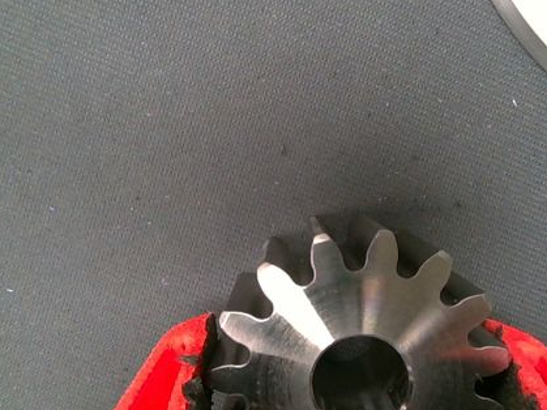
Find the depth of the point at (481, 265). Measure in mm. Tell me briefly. I'd say 111mm.
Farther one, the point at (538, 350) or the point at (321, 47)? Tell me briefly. The point at (321, 47) lies farther out.
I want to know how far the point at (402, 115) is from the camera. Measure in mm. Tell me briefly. The camera is 108mm from the point at (402, 115).
